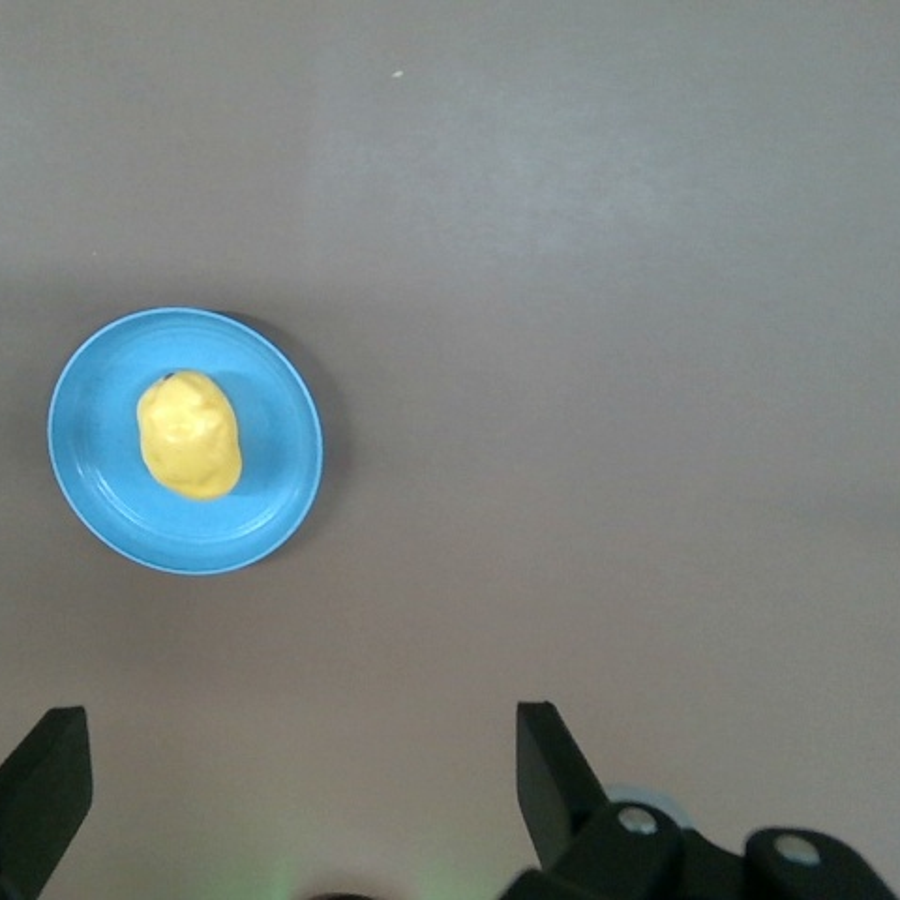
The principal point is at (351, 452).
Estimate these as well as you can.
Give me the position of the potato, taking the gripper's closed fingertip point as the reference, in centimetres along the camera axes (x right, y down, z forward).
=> (-9.5, -7.0, 31.6)
